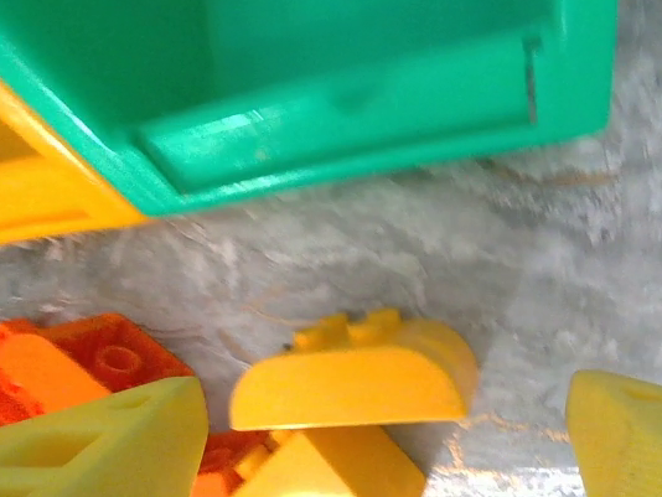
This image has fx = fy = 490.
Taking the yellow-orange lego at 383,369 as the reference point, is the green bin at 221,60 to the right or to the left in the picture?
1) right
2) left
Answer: 2
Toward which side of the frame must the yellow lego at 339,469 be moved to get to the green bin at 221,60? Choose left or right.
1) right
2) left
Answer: 2
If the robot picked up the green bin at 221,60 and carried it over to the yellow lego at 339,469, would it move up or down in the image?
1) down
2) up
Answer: 1
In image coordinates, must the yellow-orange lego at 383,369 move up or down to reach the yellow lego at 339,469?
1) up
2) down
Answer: 2
